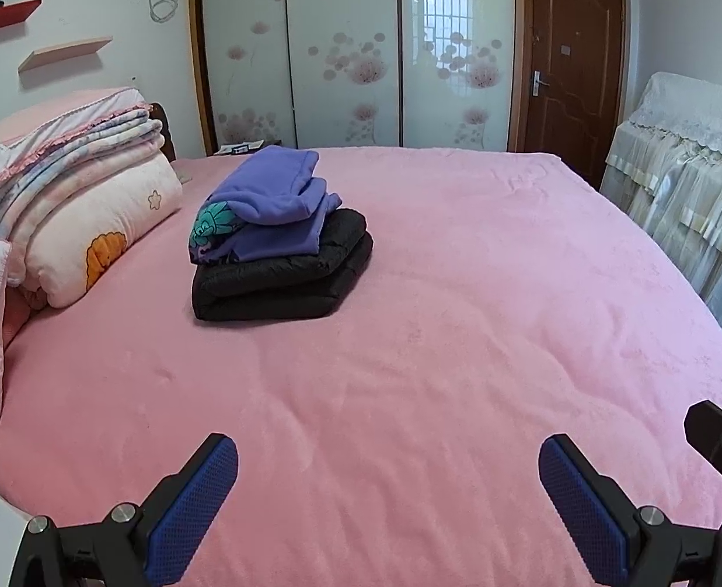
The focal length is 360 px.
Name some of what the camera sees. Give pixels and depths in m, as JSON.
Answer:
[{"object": "folded black jacket", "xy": [284, 281], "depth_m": 0.513}, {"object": "pink bed", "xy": [445, 348], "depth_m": 0.483}, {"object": "folded purple garment", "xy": [272, 202], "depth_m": 0.495}, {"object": "brown door", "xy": [573, 56], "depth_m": 1.989}]

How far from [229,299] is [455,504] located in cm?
43.2

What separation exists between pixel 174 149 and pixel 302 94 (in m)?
0.874

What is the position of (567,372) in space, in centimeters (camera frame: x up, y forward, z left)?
(-10.3, 42.7, -28.1)

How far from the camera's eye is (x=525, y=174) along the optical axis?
1.183 meters

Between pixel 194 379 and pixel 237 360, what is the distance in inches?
2.81

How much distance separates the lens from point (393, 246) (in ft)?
2.443

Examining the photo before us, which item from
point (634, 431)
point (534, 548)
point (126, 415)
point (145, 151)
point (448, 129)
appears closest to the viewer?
point (534, 548)

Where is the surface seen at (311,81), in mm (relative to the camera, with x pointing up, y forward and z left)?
(1369, 2026, 334)

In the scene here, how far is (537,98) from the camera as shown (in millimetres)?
2273

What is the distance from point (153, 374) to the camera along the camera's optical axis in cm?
48.5

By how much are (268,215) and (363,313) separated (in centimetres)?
20.4

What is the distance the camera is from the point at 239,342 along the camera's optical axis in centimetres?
52.4

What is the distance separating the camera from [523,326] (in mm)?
507

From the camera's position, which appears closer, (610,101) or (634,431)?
(634,431)

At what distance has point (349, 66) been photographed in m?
1.934

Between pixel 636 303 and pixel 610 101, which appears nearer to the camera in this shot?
pixel 636 303

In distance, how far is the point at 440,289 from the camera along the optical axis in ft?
1.971
